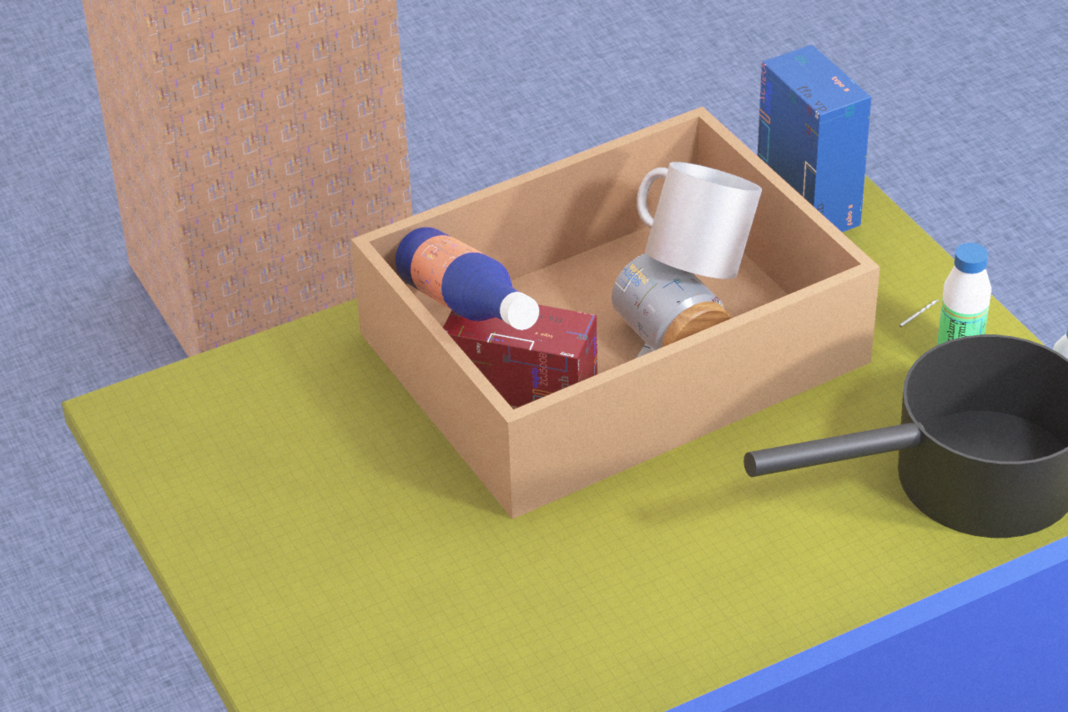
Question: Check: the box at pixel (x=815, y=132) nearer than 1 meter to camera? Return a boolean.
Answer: false

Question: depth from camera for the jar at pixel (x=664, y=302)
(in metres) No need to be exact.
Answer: 2.3 meters

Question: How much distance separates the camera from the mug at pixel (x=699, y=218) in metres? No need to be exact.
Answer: 2.2 meters

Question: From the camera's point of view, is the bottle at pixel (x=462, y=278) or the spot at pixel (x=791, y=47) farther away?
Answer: the spot at pixel (x=791, y=47)

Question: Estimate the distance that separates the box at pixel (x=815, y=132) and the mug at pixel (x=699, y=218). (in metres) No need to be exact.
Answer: 0.2 meters

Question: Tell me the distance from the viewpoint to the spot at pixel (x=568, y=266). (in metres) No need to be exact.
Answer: 2.4 meters

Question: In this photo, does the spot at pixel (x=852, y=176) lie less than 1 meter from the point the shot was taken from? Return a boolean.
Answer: false

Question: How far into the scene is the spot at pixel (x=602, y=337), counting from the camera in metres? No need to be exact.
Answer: 2.4 meters

